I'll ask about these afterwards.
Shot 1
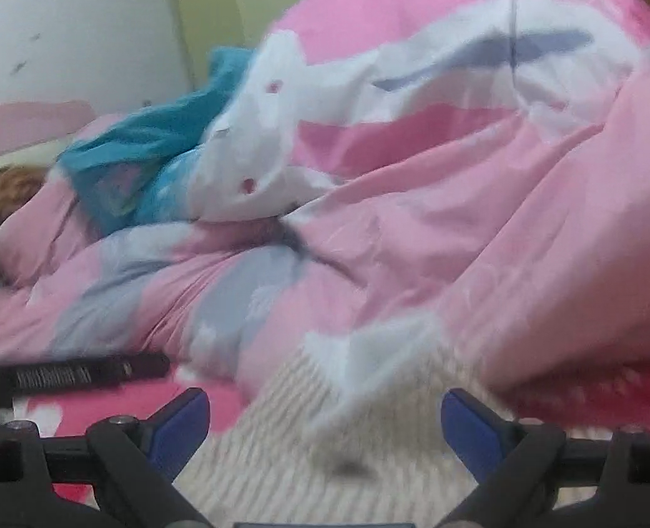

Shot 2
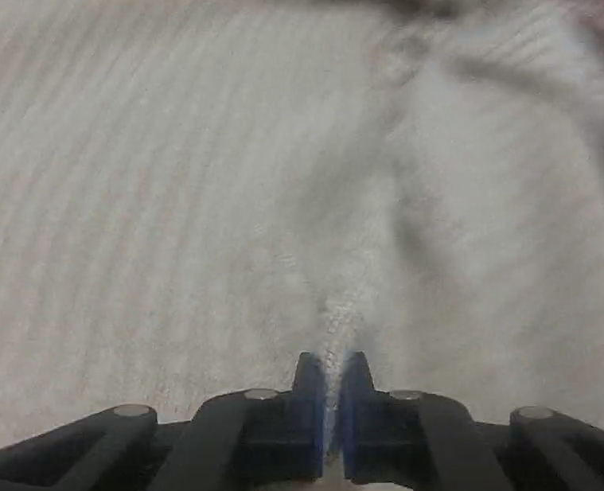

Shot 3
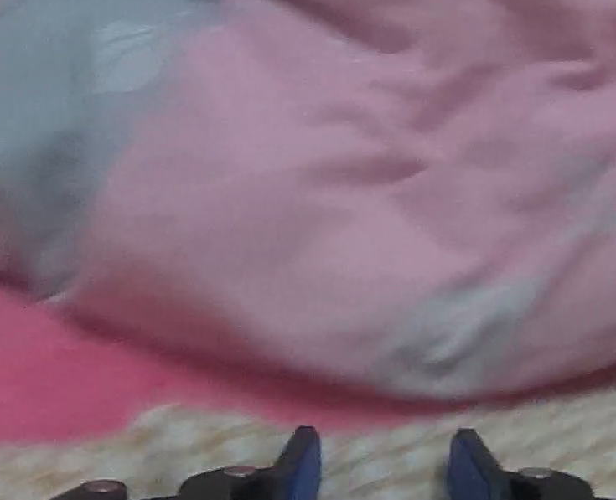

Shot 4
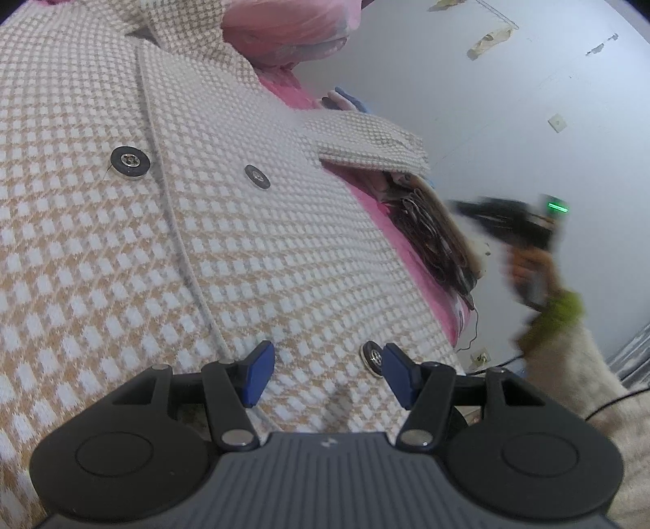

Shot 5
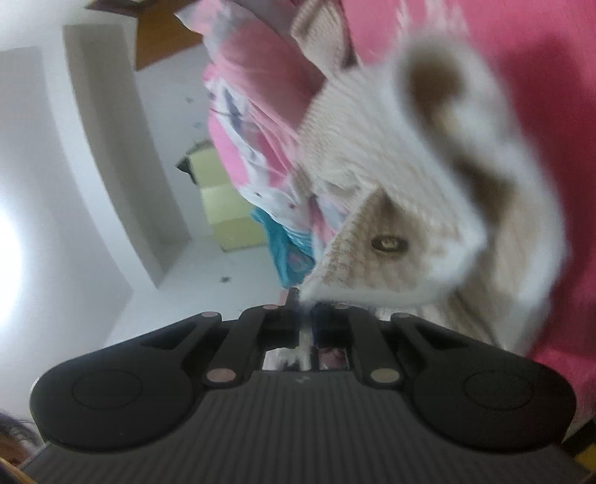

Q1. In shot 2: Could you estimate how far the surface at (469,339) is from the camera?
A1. Approximately 21.1 cm.

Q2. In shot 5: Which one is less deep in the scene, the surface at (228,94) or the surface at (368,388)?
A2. The surface at (368,388).

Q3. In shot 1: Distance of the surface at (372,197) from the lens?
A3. Approximately 47.9 cm.

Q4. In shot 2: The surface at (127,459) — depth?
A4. Approximately 7.6 cm.

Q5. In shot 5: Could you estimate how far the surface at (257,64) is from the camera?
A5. Approximately 48.4 cm.

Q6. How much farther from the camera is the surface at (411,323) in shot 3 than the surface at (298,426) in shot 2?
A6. 10.6 cm.

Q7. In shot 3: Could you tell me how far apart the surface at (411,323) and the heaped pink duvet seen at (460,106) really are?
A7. Approximately 9.5 cm.

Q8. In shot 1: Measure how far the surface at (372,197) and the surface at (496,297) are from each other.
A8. Approximately 19.9 cm.

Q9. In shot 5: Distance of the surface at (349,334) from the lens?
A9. Approximately 8.3 cm.

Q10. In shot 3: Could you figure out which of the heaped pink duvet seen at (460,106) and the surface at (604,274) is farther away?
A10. The heaped pink duvet seen at (460,106).

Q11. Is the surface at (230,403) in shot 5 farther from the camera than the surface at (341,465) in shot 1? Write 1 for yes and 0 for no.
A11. 0

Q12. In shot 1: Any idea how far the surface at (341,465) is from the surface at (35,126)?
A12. Approximately 147.4 cm.

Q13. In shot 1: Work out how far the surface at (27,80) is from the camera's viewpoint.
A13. Approximately 127.6 cm.

